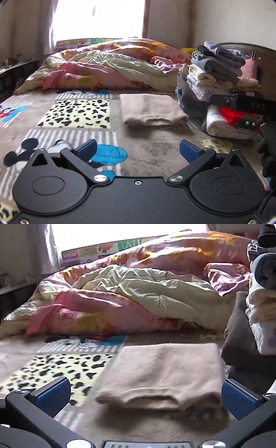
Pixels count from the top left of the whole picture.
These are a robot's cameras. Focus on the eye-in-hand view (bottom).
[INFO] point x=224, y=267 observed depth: 79.1cm
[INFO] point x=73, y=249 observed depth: 181.1cm
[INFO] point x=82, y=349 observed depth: 77.1cm
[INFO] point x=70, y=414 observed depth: 44.1cm
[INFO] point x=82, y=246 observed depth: 180.4cm
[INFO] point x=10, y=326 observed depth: 104.8cm
